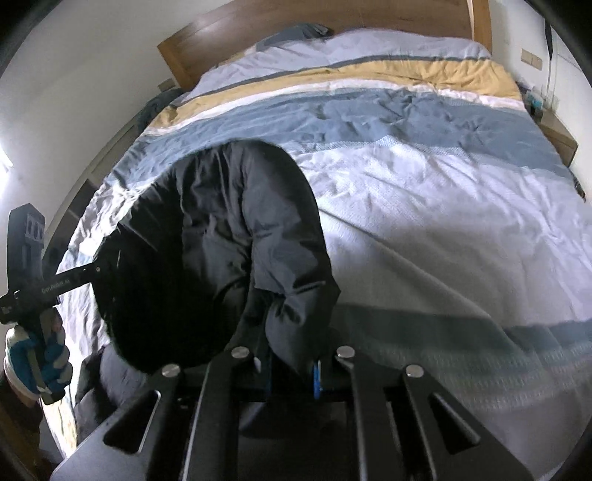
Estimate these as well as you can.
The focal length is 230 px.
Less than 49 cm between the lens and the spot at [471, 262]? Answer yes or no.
yes
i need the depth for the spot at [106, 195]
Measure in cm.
66.4 cm
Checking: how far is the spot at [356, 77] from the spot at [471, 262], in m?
0.669 m
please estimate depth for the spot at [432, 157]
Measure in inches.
12.5 in
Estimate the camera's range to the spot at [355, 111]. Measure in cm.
45.4 cm
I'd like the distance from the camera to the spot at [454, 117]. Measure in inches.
14.7 in
